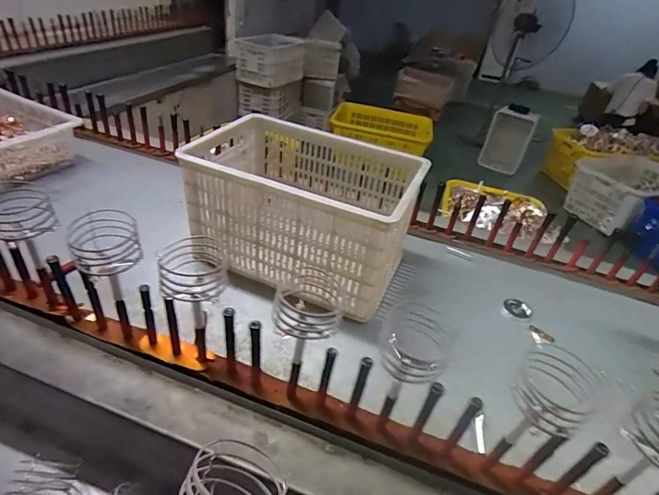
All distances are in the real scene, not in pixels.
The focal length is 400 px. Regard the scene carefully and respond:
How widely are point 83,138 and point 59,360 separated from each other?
75.9cm

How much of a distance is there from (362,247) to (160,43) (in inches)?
70.94

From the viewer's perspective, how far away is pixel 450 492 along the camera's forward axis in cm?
59.1

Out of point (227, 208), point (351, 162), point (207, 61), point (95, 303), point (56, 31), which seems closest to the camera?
point (95, 303)

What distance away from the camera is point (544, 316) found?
904 mm

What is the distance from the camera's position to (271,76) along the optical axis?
8.760 feet

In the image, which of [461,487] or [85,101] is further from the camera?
[85,101]

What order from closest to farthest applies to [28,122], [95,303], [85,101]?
1. [95,303]
2. [28,122]
3. [85,101]

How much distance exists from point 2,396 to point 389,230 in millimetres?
718

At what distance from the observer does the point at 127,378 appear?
64.9 cm

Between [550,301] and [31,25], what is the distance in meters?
1.907

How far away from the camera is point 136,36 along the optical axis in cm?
188.4

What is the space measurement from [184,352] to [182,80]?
2.017 metres

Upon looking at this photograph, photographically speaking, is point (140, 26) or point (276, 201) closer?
point (276, 201)

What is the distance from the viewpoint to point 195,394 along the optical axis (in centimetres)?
65.0

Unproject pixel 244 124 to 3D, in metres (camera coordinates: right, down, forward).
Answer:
(-0.202, -0.290, 0.945)

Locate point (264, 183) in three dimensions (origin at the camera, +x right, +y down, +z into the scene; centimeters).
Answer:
(-11.9, -11.9, 73.5)

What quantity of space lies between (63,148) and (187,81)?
55.23 inches

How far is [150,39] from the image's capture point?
6.296ft

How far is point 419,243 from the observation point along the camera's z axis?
3.455ft

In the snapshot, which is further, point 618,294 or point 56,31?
point 56,31

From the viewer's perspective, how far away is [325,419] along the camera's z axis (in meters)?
0.637

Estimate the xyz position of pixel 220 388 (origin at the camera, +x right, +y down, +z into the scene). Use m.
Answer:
(-0.179, 0.231, 0.651)
